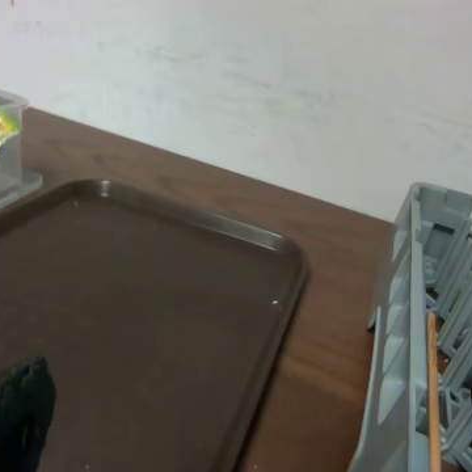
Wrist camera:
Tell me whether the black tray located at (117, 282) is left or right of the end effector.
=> left
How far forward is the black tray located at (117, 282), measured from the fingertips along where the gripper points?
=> approximately 25.5 centimeters
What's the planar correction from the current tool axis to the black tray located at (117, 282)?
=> 12.4 centimeters to the left / 12.6 centimeters down
